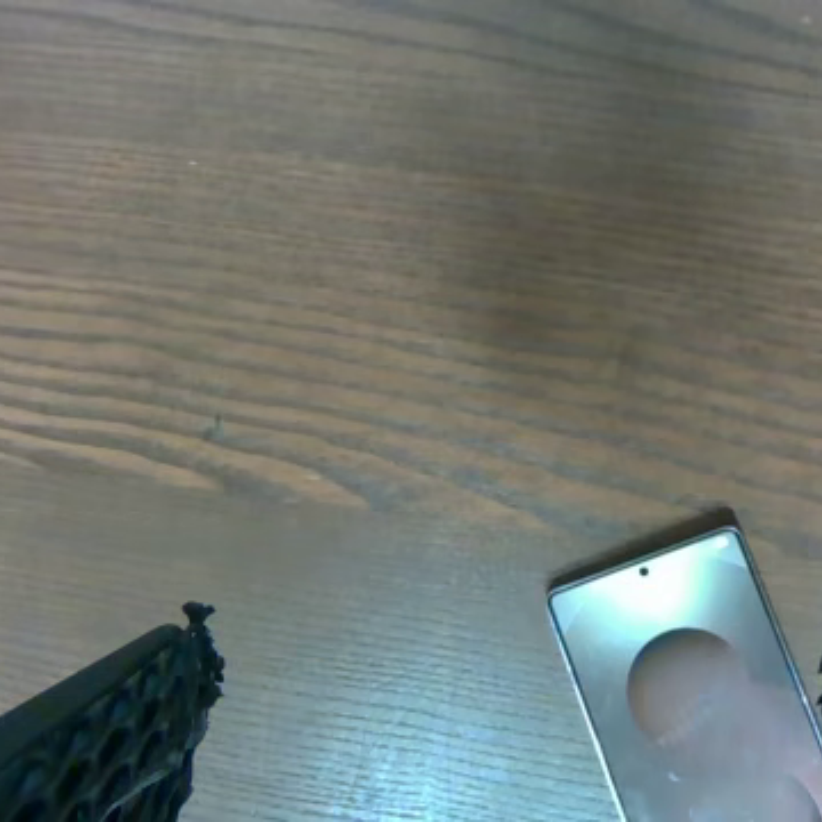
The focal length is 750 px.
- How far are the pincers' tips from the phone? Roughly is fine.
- about 197 millimetres
